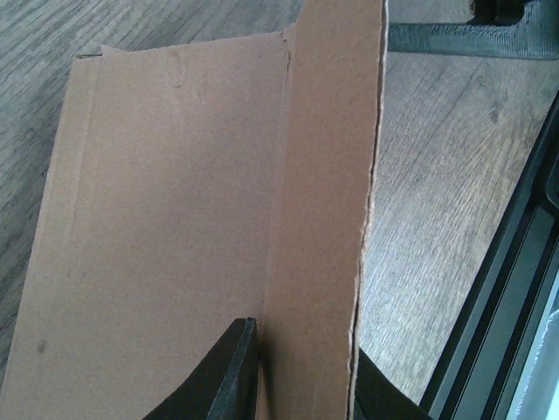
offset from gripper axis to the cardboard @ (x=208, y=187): Left: 2.5 cm / up: 3.3 cm
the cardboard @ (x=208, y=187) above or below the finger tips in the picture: Above
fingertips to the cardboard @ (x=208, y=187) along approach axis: 3.1 cm
